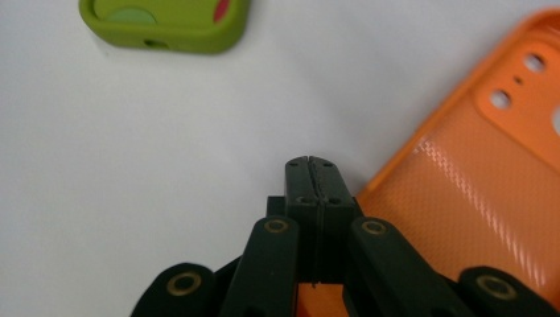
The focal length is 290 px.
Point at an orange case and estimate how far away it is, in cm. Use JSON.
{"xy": [465, 188], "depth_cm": 10.7}
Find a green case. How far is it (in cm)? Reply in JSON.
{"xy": [188, 25], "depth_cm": 12.1}
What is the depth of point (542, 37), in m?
0.112
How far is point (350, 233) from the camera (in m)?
0.069
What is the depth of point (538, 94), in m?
0.110
